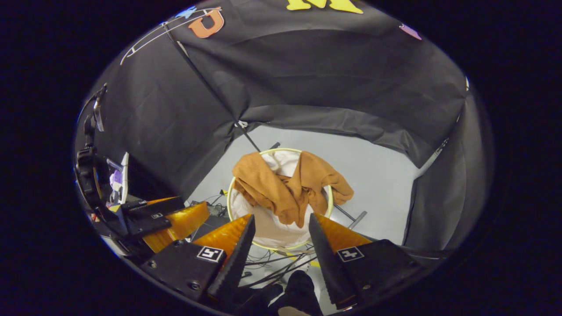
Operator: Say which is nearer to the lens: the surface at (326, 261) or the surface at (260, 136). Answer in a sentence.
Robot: Of the surface at (326, 261) and the surface at (260, 136), the one in front from the camera's view is the surface at (326, 261).
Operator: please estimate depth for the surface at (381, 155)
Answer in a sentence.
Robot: In this image, the depth of the surface at (381, 155) is roughly 63.8 cm.
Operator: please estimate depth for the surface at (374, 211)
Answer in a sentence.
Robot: From the viewpoint of this photo, the surface at (374, 211) is 50.7 cm away.
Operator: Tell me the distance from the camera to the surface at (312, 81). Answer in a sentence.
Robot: The surface at (312, 81) appears at a camera distance of 60.9 cm.
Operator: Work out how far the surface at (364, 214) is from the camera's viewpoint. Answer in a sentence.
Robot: The range from the camera to the surface at (364, 214) is 49.7 cm.
